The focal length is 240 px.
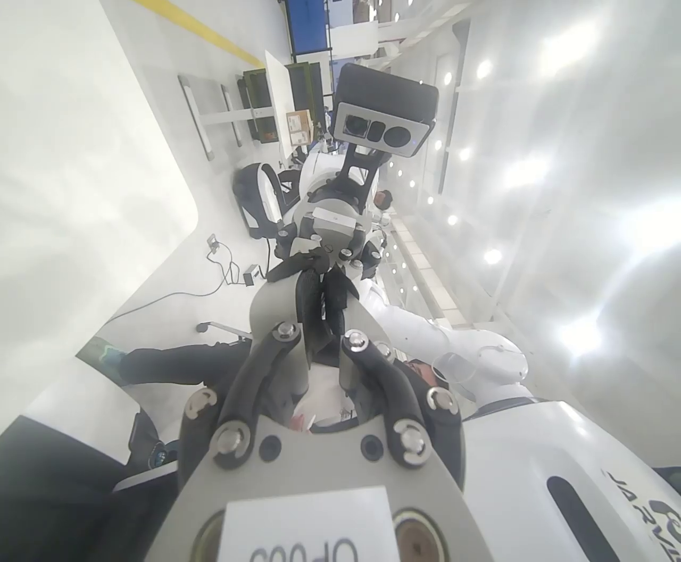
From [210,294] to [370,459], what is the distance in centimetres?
182.3

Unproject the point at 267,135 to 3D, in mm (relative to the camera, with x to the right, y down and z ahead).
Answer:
(-650, -1552, 2561)

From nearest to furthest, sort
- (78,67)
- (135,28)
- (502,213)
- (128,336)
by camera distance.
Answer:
(78,67)
(128,336)
(135,28)
(502,213)

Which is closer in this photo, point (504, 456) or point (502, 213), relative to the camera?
point (504, 456)

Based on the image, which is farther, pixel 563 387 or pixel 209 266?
pixel 563 387

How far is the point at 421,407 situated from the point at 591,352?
445.7 cm

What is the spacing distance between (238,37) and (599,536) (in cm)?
376.6

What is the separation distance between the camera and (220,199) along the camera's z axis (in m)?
1.918

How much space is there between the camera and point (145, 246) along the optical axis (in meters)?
0.369

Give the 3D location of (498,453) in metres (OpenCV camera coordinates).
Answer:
(0.220, 0.224, 0.305)

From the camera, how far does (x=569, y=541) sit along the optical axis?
23.7 centimetres

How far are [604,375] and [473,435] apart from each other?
13.577 feet

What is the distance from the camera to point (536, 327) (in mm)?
3620

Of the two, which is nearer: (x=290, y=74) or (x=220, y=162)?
(x=220, y=162)

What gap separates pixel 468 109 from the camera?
4.329 metres

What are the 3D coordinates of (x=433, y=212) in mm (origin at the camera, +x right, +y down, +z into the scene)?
(2541, -1605, 5665)

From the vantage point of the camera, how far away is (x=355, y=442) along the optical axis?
0.060 meters

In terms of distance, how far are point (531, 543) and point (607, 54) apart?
4.467 m

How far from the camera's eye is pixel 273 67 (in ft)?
5.058

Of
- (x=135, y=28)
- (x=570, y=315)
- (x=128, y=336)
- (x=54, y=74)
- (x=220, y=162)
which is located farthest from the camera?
(x=570, y=315)

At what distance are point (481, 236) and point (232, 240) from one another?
440.6 centimetres

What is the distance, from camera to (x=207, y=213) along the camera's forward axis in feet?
5.701

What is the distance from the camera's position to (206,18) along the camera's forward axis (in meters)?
1.914
